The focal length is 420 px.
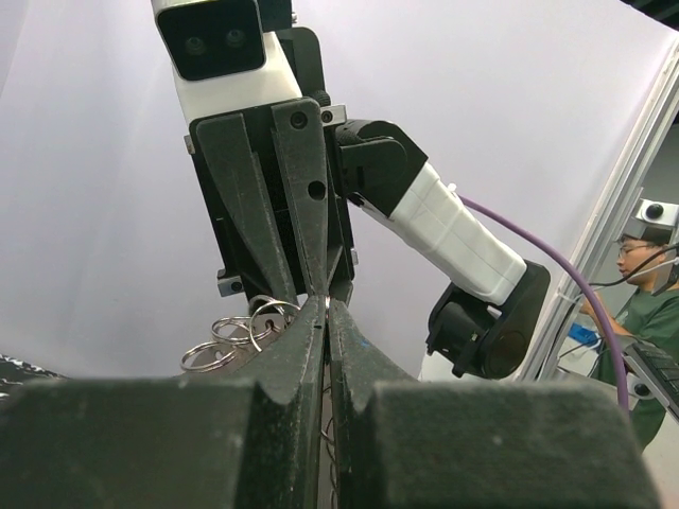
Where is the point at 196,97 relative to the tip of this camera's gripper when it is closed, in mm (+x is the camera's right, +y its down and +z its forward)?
(-61, -93, 43)

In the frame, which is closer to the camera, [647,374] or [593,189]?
[647,374]

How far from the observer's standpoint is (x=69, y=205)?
71.3cm

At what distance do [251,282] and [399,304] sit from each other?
57.7cm

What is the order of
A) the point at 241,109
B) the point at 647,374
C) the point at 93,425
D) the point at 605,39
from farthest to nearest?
the point at 605,39
the point at 647,374
the point at 241,109
the point at 93,425

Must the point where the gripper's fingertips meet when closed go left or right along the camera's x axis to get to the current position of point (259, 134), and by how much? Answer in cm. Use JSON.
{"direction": "left", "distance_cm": 3.2}

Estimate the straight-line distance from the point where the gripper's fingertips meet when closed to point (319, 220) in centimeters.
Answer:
5.0

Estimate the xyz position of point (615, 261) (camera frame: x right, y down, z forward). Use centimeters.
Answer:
(51.3, 0.6, 74.2)

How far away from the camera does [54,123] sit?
0.69 metres

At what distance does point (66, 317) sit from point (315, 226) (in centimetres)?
73.9

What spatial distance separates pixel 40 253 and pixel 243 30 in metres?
0.73

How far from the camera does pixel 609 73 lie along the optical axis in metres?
0.70

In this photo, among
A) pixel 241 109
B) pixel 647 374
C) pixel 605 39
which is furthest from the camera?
pixel 605 39

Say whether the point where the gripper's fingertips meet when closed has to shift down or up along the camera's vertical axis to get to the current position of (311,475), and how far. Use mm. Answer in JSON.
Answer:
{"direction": "down", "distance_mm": 17}

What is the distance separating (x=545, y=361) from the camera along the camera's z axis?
737 millimetres

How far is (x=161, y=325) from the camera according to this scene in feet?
2.44

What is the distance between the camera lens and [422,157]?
1.053 feet

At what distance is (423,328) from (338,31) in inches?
21.05

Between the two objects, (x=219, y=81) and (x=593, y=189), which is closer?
(x=219, y=81)

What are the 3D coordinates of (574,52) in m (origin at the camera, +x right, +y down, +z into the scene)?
(0.414, -0.350, 0.699)

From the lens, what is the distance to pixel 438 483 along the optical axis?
0.096 ft

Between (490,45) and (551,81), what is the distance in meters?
0.12

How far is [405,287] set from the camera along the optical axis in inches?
29.55

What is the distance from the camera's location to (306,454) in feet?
0.18

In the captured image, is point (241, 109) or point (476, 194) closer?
point (241, 109)

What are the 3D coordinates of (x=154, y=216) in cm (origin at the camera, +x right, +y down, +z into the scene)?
(-30.7, -7.1, 71.7)

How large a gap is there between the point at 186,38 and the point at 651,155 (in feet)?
2.70
